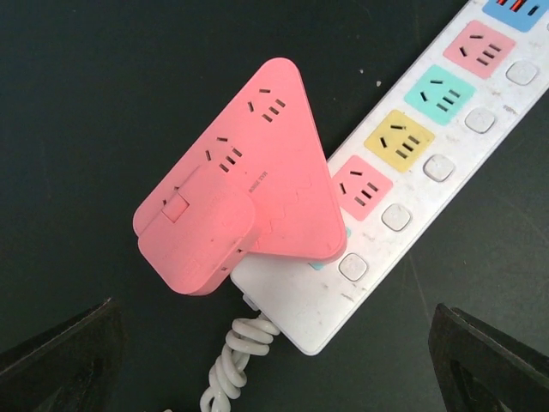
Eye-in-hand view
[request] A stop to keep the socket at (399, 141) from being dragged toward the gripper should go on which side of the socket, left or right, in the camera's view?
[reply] Left.
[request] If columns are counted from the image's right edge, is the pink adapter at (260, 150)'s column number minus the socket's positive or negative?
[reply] Positive.
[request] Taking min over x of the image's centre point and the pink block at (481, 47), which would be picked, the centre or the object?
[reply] The centre.
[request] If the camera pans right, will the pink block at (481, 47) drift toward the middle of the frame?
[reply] Yes.
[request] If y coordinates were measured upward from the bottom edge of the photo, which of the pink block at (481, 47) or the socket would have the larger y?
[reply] The pink block.
